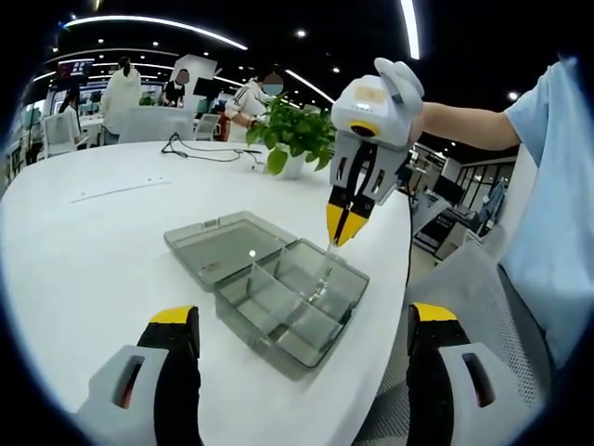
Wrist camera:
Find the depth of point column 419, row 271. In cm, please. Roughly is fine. ~194 cm.
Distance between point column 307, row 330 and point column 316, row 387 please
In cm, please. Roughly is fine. ~7 cm.
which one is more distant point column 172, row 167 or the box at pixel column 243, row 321 Point column 172, row 167.
